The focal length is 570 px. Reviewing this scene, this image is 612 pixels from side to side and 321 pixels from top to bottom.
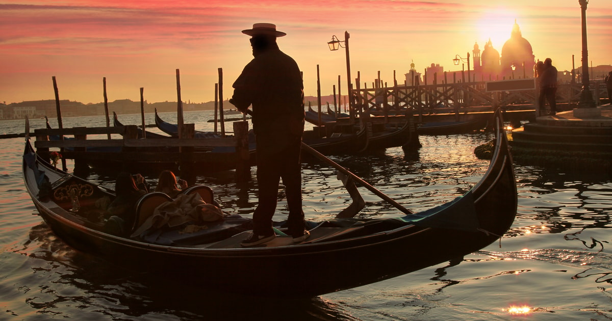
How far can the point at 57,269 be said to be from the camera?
5883 millimetres

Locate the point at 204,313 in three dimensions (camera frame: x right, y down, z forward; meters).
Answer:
(-0.77, 1.16, 4.33)

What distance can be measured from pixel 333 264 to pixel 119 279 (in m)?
2.46

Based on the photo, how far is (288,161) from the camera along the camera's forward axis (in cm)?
393

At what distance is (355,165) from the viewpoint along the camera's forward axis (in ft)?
48.5

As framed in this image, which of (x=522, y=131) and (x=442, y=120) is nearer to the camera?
(x=522, y=131)

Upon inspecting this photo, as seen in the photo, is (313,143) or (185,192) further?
(313,143)

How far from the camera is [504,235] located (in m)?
5.77

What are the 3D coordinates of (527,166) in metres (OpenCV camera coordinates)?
(4.24, 0.12, 10.96)

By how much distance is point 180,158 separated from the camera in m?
12.4

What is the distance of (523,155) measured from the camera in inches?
436

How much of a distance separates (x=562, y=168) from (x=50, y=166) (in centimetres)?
865

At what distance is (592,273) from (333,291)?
205cm

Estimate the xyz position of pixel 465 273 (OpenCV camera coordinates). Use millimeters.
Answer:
(1318, 938, 4738)

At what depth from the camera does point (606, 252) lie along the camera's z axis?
16.1 feet

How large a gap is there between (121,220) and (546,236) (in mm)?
4078

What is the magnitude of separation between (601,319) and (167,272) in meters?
3.19

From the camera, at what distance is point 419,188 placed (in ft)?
32.5

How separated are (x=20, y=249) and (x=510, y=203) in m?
5.62

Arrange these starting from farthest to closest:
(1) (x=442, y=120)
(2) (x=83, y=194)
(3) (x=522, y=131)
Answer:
(1) (x=442, y=120)
(3) (x=522, y=131)
(2) (x=83, y=194)

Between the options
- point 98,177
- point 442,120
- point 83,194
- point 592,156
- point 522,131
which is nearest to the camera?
point 83,194

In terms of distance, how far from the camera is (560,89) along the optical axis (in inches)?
1051

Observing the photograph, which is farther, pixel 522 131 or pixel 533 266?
pixel 522 131
